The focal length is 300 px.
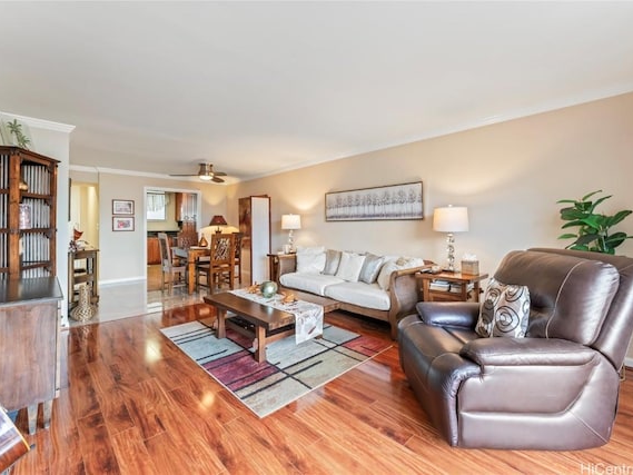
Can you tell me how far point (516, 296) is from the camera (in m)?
1.86

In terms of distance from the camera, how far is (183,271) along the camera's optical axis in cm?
647

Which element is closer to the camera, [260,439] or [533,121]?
[260,439]

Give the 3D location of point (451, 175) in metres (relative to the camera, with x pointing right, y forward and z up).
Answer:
(1.60, 3.61, 0.74)

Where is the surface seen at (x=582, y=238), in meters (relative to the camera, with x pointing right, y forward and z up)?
(2.16, 2.48, -0.01)

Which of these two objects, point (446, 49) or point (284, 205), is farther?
point (284, 205)

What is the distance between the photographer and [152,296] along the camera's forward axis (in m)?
4.96

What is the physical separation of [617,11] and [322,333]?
10.1ft

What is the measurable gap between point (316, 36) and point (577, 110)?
253 cm

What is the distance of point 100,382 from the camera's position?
2256 mm

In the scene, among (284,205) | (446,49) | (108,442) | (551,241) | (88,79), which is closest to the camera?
(108,442)

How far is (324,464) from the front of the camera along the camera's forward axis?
1518mm

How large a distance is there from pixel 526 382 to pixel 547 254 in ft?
3.35

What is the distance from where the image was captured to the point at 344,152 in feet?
15.6

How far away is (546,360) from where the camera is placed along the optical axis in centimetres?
150

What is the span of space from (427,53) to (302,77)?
92cm

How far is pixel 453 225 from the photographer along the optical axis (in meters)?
3.21

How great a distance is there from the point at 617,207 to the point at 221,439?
11.5ft

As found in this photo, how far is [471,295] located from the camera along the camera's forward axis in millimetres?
3161

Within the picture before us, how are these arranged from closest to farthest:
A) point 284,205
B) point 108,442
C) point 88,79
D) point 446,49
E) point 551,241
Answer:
point 108,442 < point 446,49 < point 88,79 < point 551,241 < point 284,205

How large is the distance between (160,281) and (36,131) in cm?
362

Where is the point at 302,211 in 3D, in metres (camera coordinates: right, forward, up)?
(-0.27, 5.60, 0.47)

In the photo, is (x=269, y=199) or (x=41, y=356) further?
(x=269, y=199)
